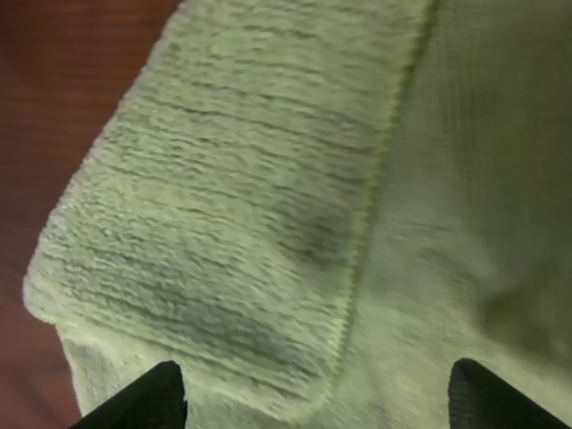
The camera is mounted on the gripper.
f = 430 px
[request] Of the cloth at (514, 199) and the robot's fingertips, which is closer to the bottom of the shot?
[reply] the robot's fingertips
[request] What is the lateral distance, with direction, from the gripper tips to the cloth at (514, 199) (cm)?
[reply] right 4.6cm
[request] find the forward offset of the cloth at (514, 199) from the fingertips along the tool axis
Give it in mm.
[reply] 20mm
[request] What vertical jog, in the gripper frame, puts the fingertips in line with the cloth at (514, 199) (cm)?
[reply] up 3.9cm
